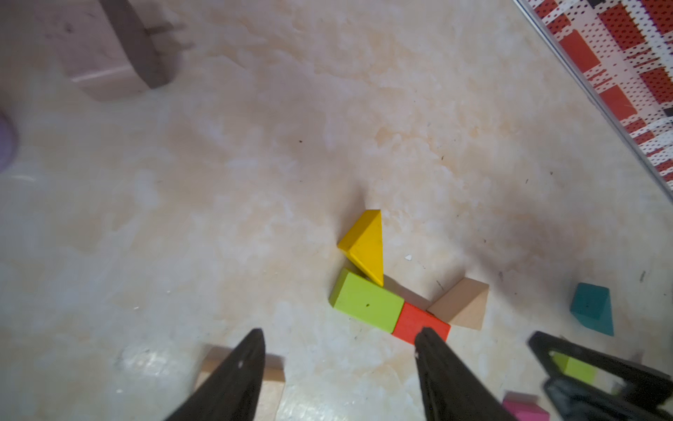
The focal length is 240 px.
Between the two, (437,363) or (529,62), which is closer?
(437,363)

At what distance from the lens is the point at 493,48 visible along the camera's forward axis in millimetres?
269

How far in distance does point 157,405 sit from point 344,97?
25.5 centimetres

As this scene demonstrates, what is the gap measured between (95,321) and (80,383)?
36mm

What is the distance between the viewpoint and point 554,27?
1.109 feet

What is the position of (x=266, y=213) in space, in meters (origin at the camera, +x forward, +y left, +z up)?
(0.185, 0.058, -0.004)

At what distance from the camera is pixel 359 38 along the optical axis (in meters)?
0.214

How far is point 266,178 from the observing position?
185 mm

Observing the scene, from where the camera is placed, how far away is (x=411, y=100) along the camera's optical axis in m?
0.231

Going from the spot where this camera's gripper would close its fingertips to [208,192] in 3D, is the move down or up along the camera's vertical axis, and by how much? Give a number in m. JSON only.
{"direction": "up", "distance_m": 0.061}

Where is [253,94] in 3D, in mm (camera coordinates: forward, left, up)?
(183, 67, 82)

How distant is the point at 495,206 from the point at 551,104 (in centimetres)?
15.8

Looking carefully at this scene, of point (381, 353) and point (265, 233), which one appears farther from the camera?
point (381, 353)

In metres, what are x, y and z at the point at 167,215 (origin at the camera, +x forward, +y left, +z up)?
(0.163, 0.119, -0.005)

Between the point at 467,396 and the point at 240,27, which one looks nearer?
the point at 467,396

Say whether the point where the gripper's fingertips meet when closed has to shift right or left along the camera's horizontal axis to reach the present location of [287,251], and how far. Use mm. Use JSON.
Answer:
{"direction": "left", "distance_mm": 42}

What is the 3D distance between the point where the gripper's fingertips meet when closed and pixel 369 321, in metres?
0.111

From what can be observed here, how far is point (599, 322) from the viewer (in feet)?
0.936

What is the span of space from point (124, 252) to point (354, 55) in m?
0.225

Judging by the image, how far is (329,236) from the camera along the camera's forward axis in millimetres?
201

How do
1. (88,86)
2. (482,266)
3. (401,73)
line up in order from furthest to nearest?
1. (482,266)
2. (401,73)
3. (88,86)

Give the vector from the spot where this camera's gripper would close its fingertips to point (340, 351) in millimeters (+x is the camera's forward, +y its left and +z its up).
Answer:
(108, 0, -65)

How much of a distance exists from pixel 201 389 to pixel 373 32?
260 mm

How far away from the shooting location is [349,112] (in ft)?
0.687

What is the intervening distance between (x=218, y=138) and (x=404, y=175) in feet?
0.529

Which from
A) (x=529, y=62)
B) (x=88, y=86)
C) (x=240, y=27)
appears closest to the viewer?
(x=88, y=86)

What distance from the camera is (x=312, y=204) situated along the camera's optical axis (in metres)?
0.197
